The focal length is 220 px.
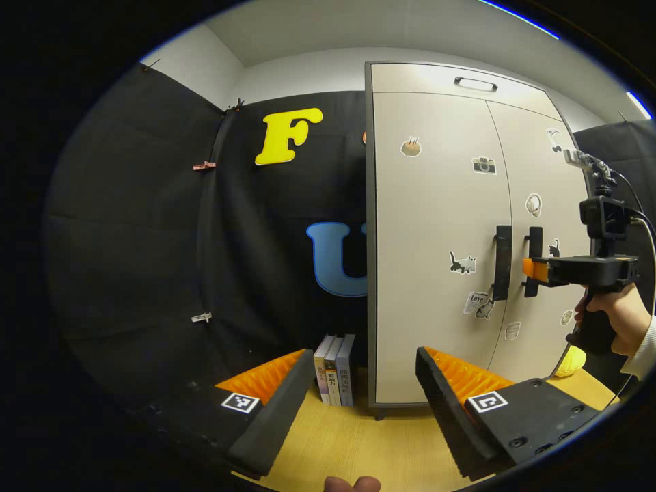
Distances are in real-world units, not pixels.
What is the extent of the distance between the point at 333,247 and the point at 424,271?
483 mm

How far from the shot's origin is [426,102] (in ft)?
1.079

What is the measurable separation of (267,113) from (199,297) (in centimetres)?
98.3

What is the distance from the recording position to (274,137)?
0.832m

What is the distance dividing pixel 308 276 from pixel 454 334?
59.1 centimetres

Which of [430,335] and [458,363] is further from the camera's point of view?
[430,335]

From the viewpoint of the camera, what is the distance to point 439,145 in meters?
0.329

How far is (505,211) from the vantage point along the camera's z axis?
0.298 metres

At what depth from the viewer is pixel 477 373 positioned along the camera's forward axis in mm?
79

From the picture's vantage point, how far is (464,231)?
0.326m

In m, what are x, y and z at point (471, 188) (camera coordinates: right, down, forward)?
(0.253, -0.120, 0.317)

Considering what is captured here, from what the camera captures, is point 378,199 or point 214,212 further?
point 214,212

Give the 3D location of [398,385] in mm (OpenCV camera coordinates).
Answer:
(143, 359, 382)

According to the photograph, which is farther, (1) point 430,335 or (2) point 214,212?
(2) point 214,212

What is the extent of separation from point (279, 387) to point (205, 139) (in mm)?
1088

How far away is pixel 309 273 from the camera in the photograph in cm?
83.4

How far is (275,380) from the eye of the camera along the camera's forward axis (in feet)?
0.323

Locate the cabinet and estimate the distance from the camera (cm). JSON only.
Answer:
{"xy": [434, 239], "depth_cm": 34.3}
